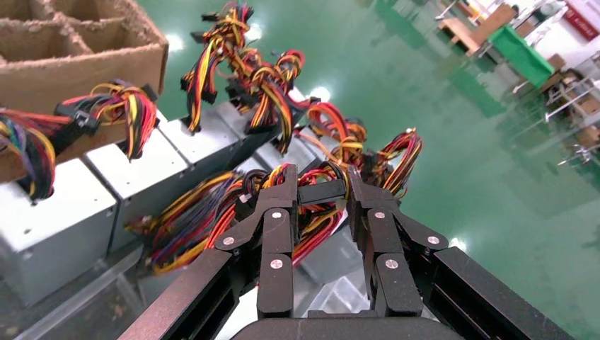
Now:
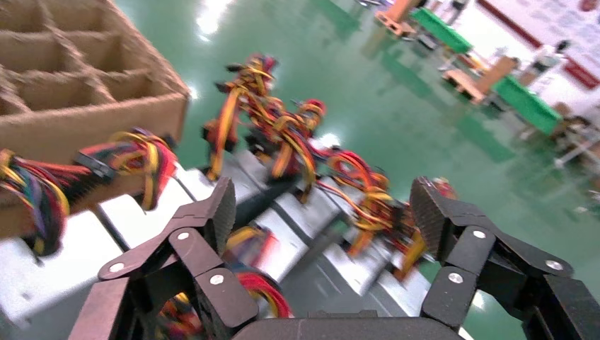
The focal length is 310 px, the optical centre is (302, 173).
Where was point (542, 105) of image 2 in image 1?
[536, 57]
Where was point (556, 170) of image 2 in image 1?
[544, 124]
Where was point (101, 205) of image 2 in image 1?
[87, 153]
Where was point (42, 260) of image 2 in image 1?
[37, 201]
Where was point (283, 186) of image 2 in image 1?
[262, 136]
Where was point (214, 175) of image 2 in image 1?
[194, 125]
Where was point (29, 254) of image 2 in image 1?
[25, 196]
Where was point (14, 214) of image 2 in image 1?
[4, 164]
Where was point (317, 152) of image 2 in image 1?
[295, 104]
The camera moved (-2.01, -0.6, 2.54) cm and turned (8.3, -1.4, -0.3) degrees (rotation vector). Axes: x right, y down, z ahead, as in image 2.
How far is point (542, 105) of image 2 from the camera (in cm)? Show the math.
Same point in image 1: (536, 57)
Lens distortion: small
With the camera's turn undone = (536, 57) rotated by (-8.3, 1.4, 0.3) degrees = (538, 105)
Disparity in x = 538 - 542 = -4 px, too small to triangulate
Depth by eye ≈ 486.5 cm
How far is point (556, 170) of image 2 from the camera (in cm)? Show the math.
Same point in image 1: (544, 124)
Lens distortion: small
With the camera's turn undone = (544, 124) rotated by (-8.3, 1.4, 0.3) degrees = (554, 170)
Disparity in x = 554 - 556 = -2 px, too small to triangulate
Depth by eye ≈ 480.8 cm
